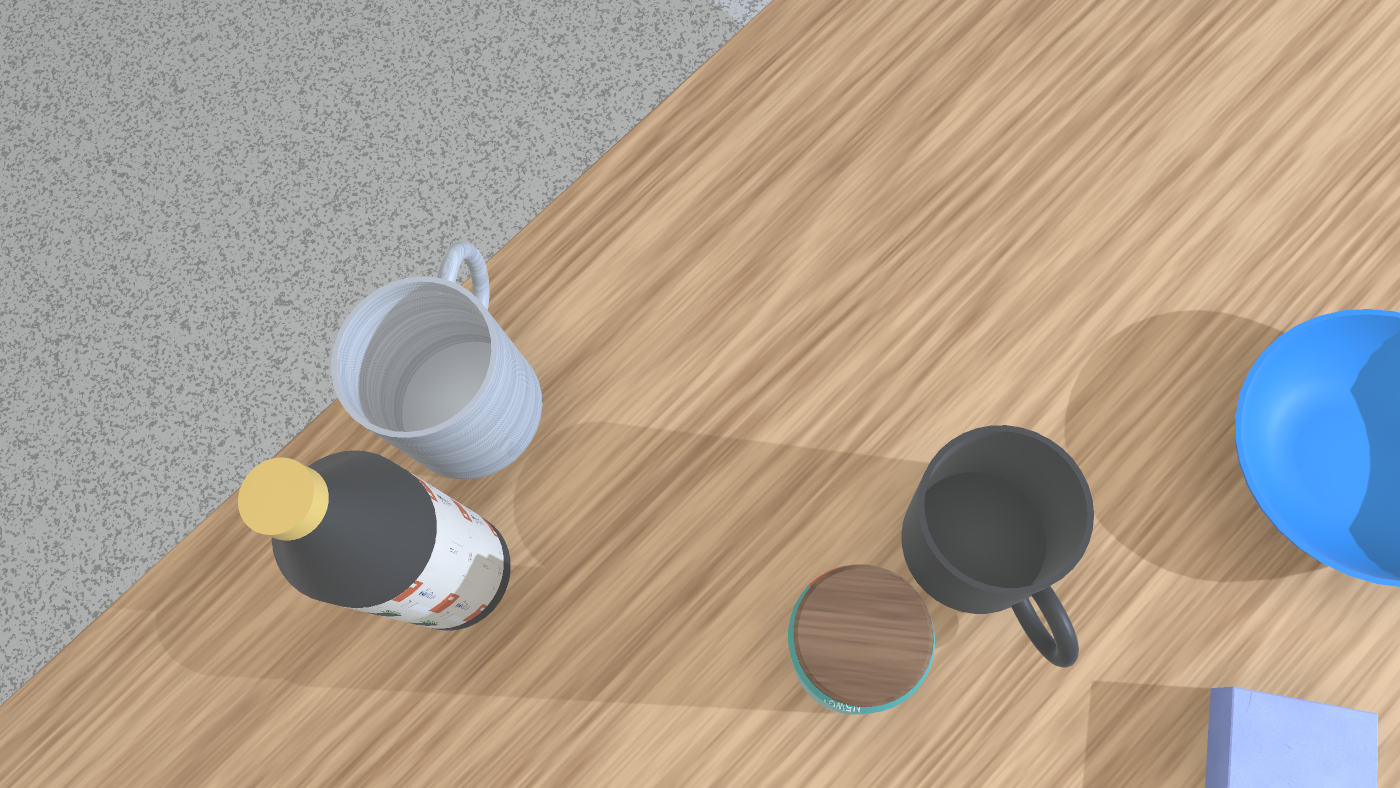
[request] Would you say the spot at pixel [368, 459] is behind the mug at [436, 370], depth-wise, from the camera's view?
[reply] Nope.
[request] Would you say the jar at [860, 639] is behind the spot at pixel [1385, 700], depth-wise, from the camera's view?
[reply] Nope.
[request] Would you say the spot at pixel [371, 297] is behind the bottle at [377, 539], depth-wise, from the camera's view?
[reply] Yep.
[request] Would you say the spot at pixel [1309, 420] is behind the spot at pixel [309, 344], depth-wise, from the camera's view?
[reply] Nope.
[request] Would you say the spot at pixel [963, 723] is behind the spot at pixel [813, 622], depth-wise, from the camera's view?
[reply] Yep.
